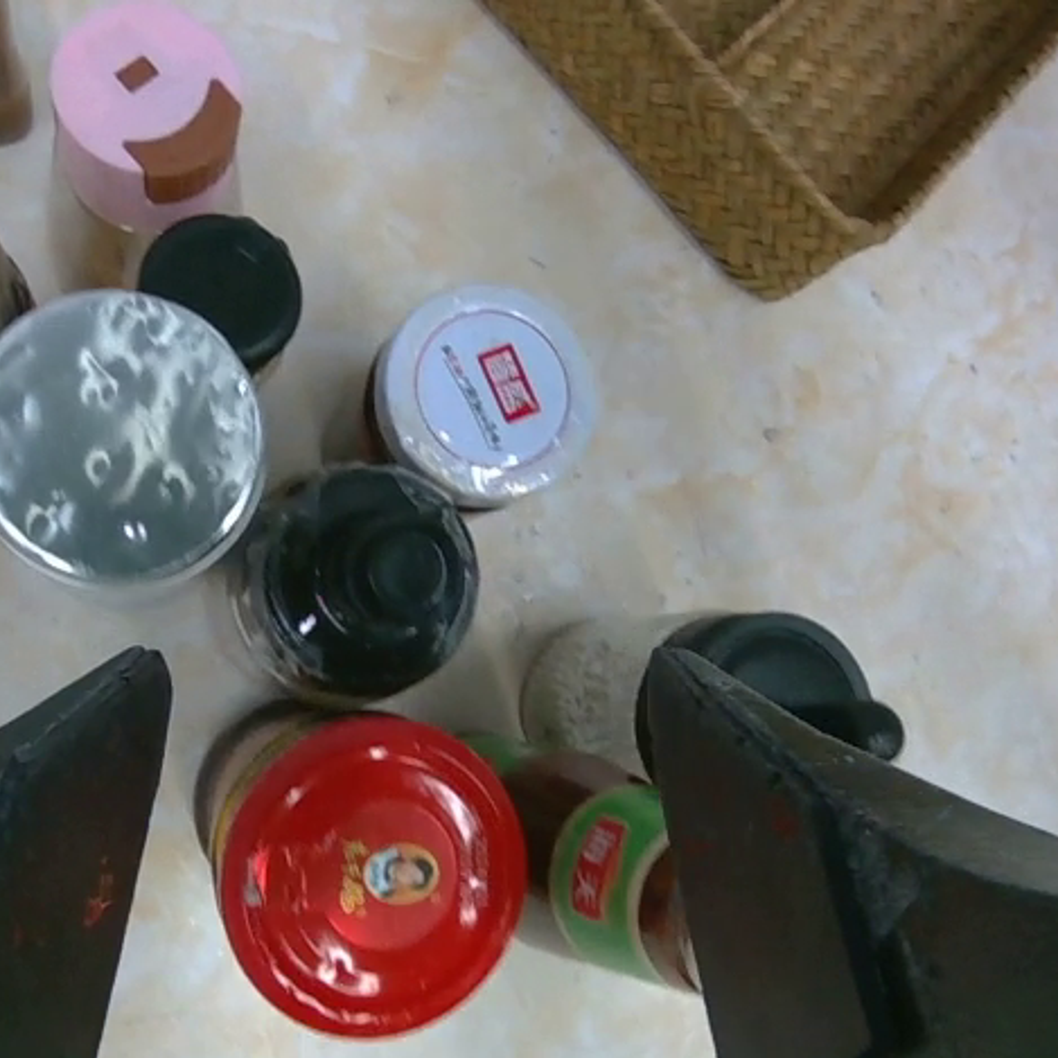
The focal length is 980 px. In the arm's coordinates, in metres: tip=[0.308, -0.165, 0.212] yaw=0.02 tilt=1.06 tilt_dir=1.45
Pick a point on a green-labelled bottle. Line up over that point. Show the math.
Green-labelled bottle: at (605, 869)
Where the gripper would land: (311, 685)
Error right in the picture ≈ 0.056 m
Error up in the picture ≈ -0.039 m
Picture right, in the arm's axes = (cos(yaw), sin(yaw)) = (cos(0.02), sin(0.02)) = (1.000, 0.020)
Picture up, in the arm's axes = (-sin(yaw), cos(yaw)) = (-0.020, 1.000)
Move = error right × picture right + error up × picture up = 0.056 × (1.000, 0.020) + (-0.039) × (-0.020, 1.000) = (0.057, -0.038) m
New position = tip + move = (0.308, -0.165) + (0.057, -0.038) = (0.365, -0.203) m
Distance to move = √(0.057² + (-0.038)²) = 0.069 m
Already lined up (within 0.02 m)? 0.069 ≥ 0.02, so no
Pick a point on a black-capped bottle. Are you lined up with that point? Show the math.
Black-capped bottle: at (353, 578)
Where the gripper would land: (311, 685)
Error right in the picture ≈ 0.002 m
Error up in the picture ≈ 0.021 m
Picture right, in the arm's axes = (cos(yaw), sin(yaw)) = (cos(0.02), sin(0.02)) = (1.000, 0.020)
Picture up, in the arm's axes = (-sin(yaw), cos(yaw)) = (-0.020, 1.000)
Move = error right × picture right + error up × picture up = 0.002 × (1.000, 0.020) + 0.021 × (-0.020, 1.000) = (0.002, 0.021) m
New position = tip + move = (0.308, -0.165) + (0.002, 0.021) = (0.310, -0.144) m
Distance to move = √(0.002² + 0.021²) = 0.021 m
Lined up (within 0.02 m)? 0.021 ≥ 0.02, so no
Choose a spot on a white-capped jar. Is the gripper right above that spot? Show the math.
White-capped jar: at (483, 391)
Where the gripper would land: (311, 685)
Error right in the picture ≈ 0.046 m
Error up in the picture ≈ 0.079 m
Picture right, in the arm's axes = (cos(yaw), sin(yaw)) = (cos(0.02), sin(0.02)) = (1.000, 0.020)
Picture up, in the arm's axes = (-sin(yaw), cos(yaw)) = (-0.020, 1.000)
Move = error right × picture right + error up × picture up = 0.046 × (1.000, 0.020) + 0.079 × (-0.020, 1.000) = (0.044, 0.080) m
New position = tip + move = (0.308, -0.165) + (0.044, 0.080) = (0.352, -0.085) m
Distance to move = √(0.044² + 0.080²) = 0.091 m
Lined up (within 0.02 m)? 0.091 ≥ 0.02, so no
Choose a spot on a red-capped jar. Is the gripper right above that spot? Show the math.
Red-capped jar: at (371, 869)
Where the gripper would land: (311, 685)
Error right in the picture ≈ 0.007 m
Error up in the picture ≈ -0.039 m
Picture right, in the arm's axes = (cos(yaw), sin(yaw)) = (cos(0.02), sin(0.02)) = (1.000, 0.020)
Picture up, in the arm's axes = (-sin(yaw), cos(yaw)) = (-0.020, 1.000)
Move = error right × picture right + error up × picture up = 0.007 × (1.000, 0.020) + (-0.039) × (-0.020, 1.000) = (0.008, -0.039) m
New position = tip + move = (0.308, -0.165) + (0.008, -0.039) = (0.316, -0.204) m
Distance to move = √(0.008² + (-0.039)²) = 0.040 m
Lined up (within 0.02 m)? 0.040 ≥ 0.02, so no
